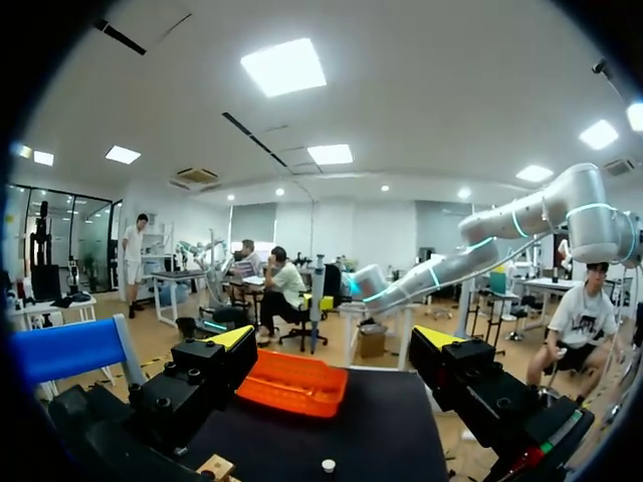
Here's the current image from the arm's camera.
range to pixel (x=470, y=162) - 2.69 metres.
pixel (x=168, y=332) to pixel (x=448, y=294) straight line - 4.47 metres.
camera depth of pixel (x=473, y=247) - 0.54 metres.
pixel (x=386, y=187) distance from lens - 4.25 metres.
depth at pixel (x=471, y=209) - 4.81 metres.
